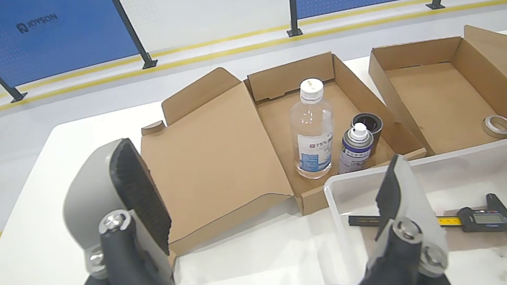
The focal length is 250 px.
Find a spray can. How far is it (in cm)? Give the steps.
Location: (358, 140)
Edges: (342, 146), (370, 151)
Apparent size = sqrt((370 - 342)^2 + (151 - 146)^2) = 28 px
Physical size ≈ 4.0 cm
Depth = focal length * physical size / apparent size = 250 * 4.0 / 28 = 35.7 cm
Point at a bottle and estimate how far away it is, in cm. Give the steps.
Location: (311, 119)
Edges: (291, 130), (333, 126)
Apparent size = sqrt((333 - 291)^2 + (130 - 126)^2) = 42 px
Physical size ≈ 6.0 cm
Depth = focal length * physical size / apparent size = 250 * 6.0 / 42 = 35.7 cm
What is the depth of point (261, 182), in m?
0.39
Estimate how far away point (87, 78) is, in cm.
241.0
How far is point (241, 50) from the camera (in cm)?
232.6
